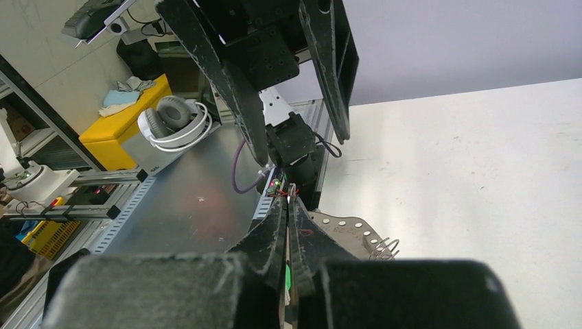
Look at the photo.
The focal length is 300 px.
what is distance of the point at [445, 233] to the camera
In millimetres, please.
442
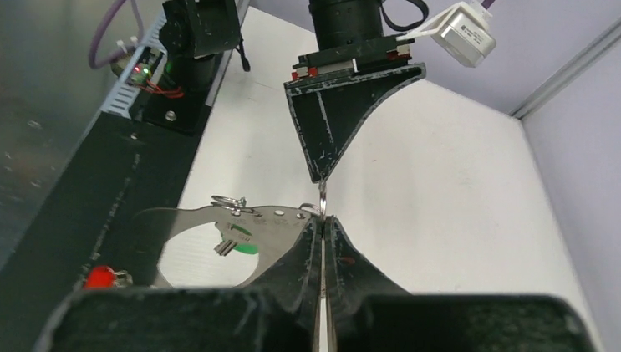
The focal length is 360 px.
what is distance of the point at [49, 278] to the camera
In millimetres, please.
349
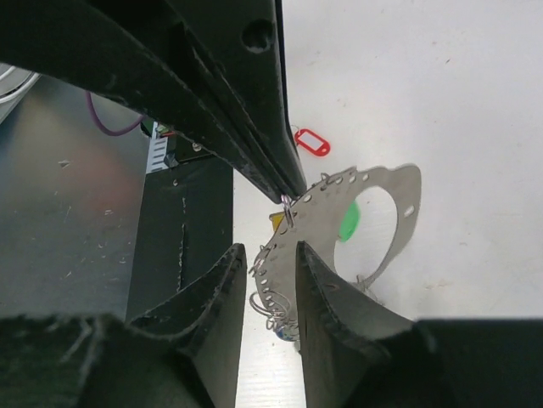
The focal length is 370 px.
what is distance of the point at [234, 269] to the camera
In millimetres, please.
111
